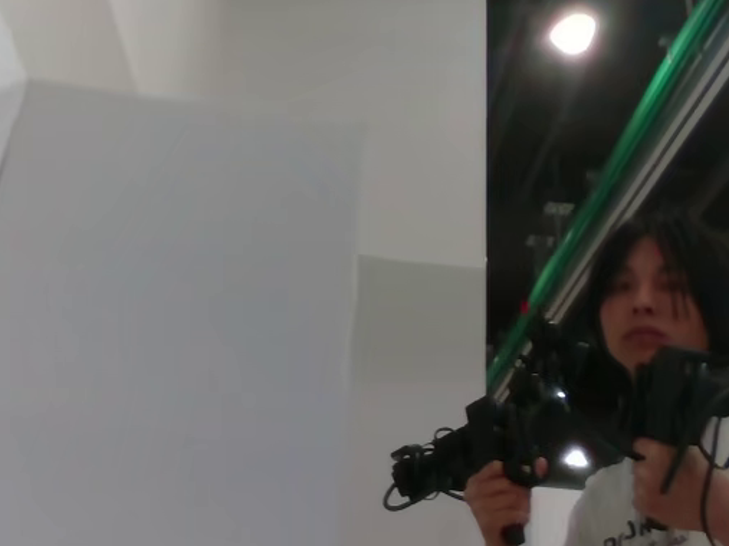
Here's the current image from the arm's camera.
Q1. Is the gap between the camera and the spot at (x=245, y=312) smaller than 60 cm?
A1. No

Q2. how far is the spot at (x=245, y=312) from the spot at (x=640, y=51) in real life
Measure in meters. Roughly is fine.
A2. About 3.08 m

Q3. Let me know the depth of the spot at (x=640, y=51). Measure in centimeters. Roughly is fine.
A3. About 356 cm

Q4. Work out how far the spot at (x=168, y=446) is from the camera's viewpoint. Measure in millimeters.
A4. About 825 mm

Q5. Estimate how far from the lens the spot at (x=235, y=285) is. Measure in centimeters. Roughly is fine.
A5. About 92 cm

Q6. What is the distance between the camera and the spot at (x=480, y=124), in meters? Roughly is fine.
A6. About 2.19 m

